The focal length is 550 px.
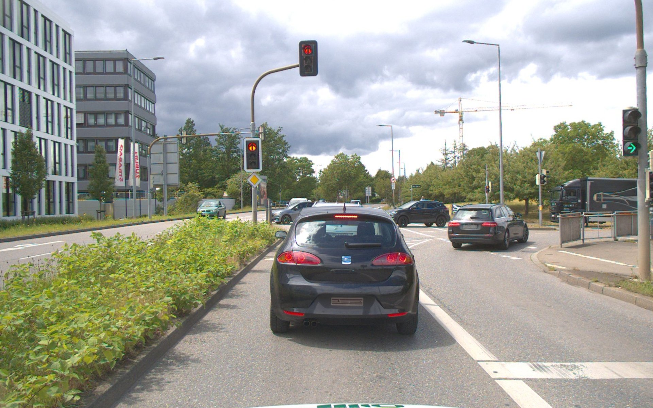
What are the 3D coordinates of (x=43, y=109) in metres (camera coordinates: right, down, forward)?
(-25.47, -7.70, 48.52)

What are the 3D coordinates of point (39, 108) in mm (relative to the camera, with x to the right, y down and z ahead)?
(-25652, -7673, 48136)

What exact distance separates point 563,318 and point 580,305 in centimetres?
116

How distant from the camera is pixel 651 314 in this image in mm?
7771

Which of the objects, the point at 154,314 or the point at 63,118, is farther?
the point at 63,118

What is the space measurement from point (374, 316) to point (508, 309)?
3036mm

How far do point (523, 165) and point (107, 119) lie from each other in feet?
177

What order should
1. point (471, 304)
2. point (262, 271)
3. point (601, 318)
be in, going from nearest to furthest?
point (601, 318) → point (471, 304) → point (262, 271)

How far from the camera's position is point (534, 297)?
9.05 meters

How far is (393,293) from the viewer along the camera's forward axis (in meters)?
5.76

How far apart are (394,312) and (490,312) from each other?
2512 millimetres

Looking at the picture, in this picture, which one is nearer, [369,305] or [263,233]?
[369,305]

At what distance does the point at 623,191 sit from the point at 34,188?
131 ft

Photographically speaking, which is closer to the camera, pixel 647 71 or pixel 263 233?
pixel 647 71

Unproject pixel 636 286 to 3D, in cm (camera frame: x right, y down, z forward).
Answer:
(496, 133, 894)

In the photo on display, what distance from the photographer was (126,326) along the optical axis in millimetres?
5143

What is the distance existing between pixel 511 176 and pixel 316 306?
45.0m

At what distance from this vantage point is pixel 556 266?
42.8 ft

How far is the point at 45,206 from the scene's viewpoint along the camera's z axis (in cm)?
4846

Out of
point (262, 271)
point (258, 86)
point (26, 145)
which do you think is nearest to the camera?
point (262, 271)

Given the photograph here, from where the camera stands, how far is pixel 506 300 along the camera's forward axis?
8818 millimetres

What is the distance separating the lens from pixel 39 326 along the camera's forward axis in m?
4.83

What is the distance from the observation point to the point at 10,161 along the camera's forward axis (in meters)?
42.9
